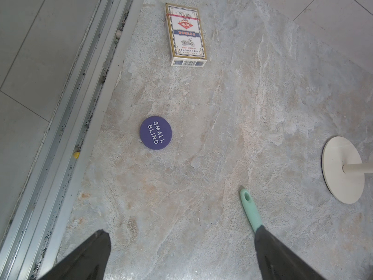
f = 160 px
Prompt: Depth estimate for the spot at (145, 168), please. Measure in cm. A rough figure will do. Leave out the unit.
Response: 22

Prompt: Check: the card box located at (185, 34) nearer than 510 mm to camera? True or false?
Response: true

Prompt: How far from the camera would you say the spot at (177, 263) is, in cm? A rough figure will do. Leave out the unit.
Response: 21

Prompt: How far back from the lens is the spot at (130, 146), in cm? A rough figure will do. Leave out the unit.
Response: 22

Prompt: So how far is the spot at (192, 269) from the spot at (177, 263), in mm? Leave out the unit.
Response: 23

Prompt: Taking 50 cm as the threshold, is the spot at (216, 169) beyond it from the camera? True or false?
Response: false

